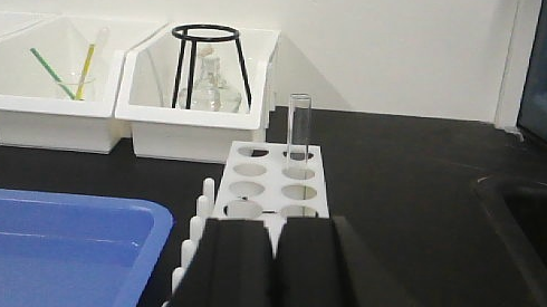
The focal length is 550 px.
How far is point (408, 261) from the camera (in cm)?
45.7
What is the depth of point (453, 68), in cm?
76.7
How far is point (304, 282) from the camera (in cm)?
9.2
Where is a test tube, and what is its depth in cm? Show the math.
Position in the image: (300, 101)
Endpoints: (296, 167), (301, 93)
Size in pixels = sqrt((301 - 296)**2 + (167 - 93)**2) = 74 px
Physical size ~ 5.4 cm
Depth = focal length * physical size / size in pixels = 550 * 5.4 / 74 = 40.1 cm
